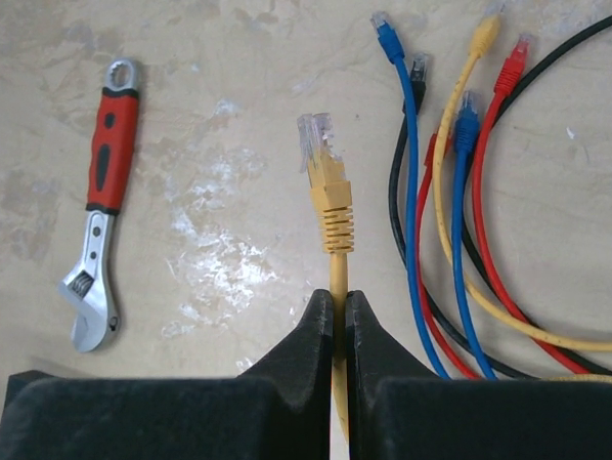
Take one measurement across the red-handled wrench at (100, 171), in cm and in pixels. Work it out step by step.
True size ~ 24.9 cm
Edge pixels: (85, 352), (110, 64)
Apparent size = sqrt((110 - 85)**2 + (352 - 64)**2) = 289 px
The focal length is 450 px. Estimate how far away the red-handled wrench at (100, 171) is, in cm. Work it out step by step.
Distance from the camera = focal length * true size / apparent size = 450 * 24.9 / 289 = 38.8 cm
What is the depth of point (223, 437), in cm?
3.1
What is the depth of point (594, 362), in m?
0.28
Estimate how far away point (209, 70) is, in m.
0.37
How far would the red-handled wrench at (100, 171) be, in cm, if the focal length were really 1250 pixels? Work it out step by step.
Distance from the camera = focal length * true size / apparent size = 1250 * 24.9 / 289 = 107.7 cm
